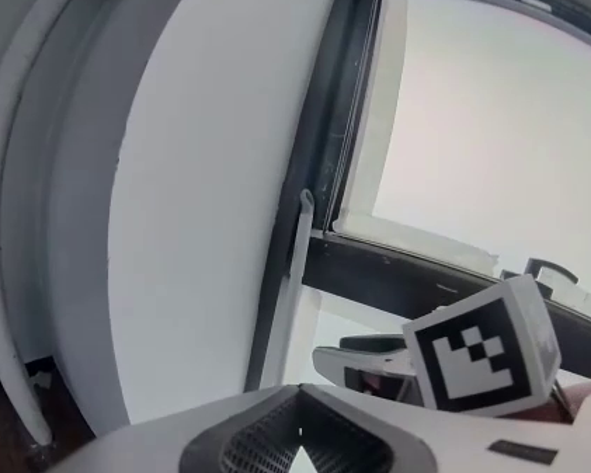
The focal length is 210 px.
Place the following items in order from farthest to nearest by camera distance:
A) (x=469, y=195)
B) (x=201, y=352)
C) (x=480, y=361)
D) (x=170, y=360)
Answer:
(x=469, y=195) > (x=201, y=352) > (x=170, y=360) > (x=480, y=361)

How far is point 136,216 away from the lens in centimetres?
14.9

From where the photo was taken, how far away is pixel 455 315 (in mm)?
91

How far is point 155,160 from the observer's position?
6.08 inches

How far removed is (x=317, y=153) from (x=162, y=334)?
0.34 metres

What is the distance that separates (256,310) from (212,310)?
118mm

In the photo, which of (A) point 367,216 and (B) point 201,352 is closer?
(B) point 201,352

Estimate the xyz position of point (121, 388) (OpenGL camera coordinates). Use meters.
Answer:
(-0.171, -0.138, -0.136)

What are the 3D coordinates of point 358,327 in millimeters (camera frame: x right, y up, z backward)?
(127, -179, -384)

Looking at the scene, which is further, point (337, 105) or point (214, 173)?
point (337, 105)

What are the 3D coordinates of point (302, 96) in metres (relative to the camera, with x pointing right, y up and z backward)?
(0.012, 0.242, -0.342)

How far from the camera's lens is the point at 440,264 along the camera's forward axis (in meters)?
0.30

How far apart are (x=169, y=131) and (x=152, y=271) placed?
0.12m

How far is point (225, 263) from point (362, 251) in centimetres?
21.9

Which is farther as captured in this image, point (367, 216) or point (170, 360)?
point (367, 216)

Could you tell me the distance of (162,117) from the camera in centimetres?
15.0

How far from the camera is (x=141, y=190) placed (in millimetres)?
149

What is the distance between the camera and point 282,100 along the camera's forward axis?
0.30 m

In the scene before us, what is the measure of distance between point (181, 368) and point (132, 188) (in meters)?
0.21

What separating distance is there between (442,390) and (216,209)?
9.98 inches

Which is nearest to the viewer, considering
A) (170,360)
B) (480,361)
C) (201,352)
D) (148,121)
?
(480,361)

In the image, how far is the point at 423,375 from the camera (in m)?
0.09

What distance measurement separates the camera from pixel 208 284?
0.24 metres
